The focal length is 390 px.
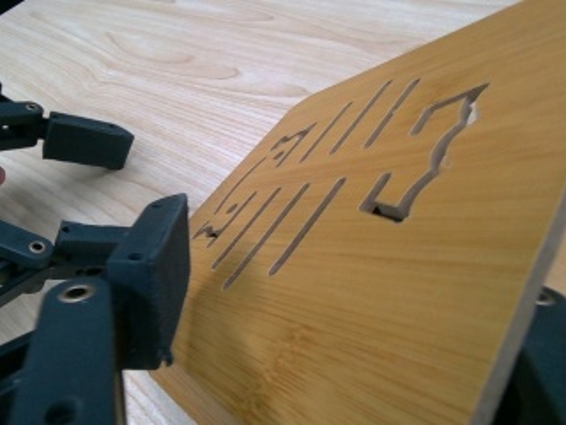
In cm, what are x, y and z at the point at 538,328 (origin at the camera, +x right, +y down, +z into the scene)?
(4.0, 1.8, 6.5)

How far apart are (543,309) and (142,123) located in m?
0.213

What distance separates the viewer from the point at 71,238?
127 mm

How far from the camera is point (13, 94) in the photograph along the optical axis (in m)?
0.262

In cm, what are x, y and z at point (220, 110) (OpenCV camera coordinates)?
(-3.7, -5.9, 22.1)

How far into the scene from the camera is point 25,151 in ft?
0.732

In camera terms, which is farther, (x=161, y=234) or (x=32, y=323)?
(x=32, y=323)

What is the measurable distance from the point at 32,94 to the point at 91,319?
267 millimetres

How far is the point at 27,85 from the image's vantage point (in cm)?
26.7

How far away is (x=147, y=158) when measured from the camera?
205 millimetres

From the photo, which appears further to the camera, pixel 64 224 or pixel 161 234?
pixel 64 224

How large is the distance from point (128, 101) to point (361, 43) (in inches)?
5.93

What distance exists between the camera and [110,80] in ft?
0.836

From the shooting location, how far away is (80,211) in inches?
7.42

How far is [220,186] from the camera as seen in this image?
0.605 feet

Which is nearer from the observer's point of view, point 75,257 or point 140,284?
point 140,284

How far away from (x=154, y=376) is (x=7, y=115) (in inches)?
5.03
